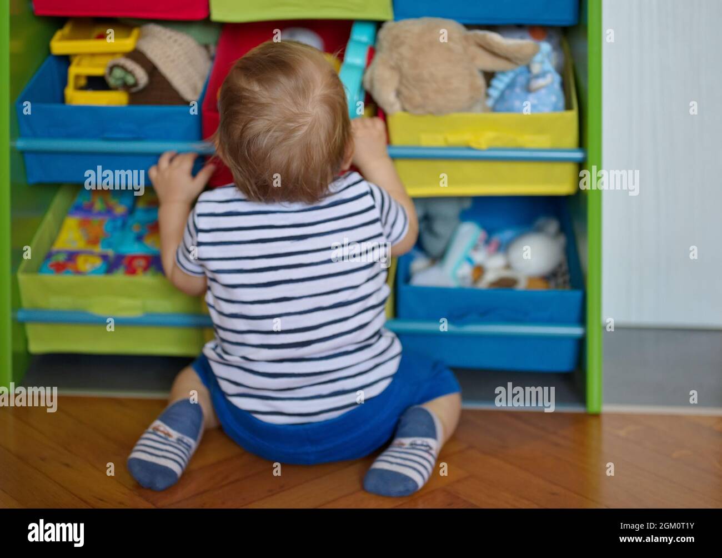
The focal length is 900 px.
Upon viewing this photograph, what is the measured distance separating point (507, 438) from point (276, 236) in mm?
531

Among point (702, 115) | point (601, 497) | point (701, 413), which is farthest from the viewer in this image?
point (702, 115)

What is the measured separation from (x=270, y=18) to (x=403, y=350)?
0.62 m

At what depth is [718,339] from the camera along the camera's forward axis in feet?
6.28

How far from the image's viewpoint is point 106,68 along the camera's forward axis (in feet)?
5.36

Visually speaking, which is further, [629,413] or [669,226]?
[669,226]

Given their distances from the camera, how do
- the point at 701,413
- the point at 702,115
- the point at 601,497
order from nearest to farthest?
the point at 601,497, the point at 701,413, the point at 702,115

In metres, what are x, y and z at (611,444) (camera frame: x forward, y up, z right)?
(1.46, -0.27, 0.41)

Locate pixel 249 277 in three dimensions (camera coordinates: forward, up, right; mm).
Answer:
(1300, 3, -162)

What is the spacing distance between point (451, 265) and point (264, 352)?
0.52 meters

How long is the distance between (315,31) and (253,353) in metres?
0.74

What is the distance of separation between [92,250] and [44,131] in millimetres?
249

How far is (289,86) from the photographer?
1.20 meters

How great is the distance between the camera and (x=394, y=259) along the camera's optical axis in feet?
5.28

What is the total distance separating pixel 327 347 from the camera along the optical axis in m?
1.32

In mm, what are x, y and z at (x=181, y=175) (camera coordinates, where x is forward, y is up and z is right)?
(1530, 177, -307)

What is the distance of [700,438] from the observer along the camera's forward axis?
1477 millimetres

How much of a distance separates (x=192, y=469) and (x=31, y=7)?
0.91 m

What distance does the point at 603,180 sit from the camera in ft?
6.44

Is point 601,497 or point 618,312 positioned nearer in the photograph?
point 601,497

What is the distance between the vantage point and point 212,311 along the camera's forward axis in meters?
1.38

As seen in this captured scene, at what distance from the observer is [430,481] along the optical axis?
1.35m

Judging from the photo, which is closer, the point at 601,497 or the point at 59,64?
the point at 601,497
